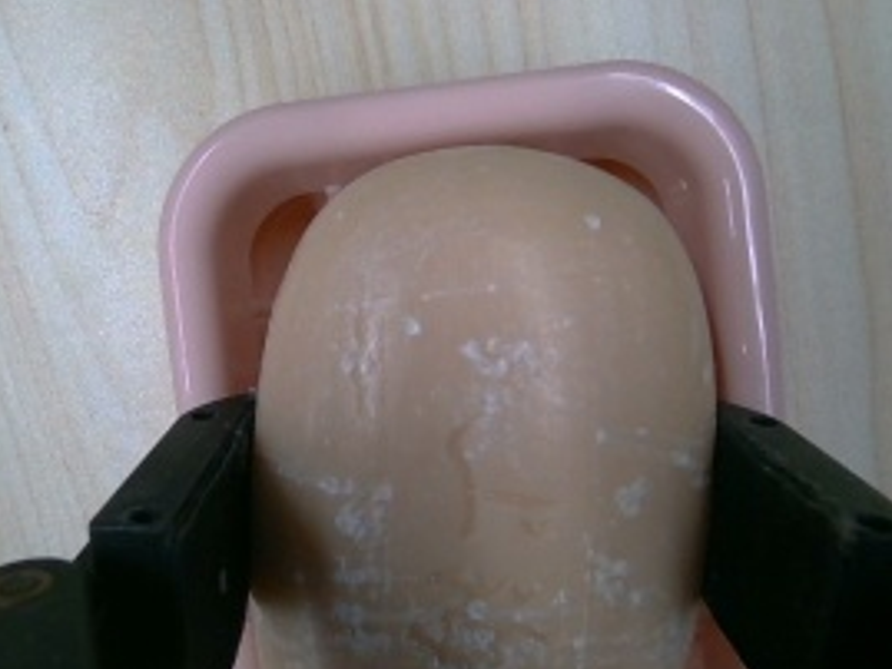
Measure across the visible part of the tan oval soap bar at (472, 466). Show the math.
True size ≈ 4.8 cm
Endpoints: (256, 466), (704, 466)
Apparent size = 704 - 256 = 448 px
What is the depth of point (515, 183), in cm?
7.4
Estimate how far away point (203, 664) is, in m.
0.07
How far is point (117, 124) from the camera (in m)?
0.13
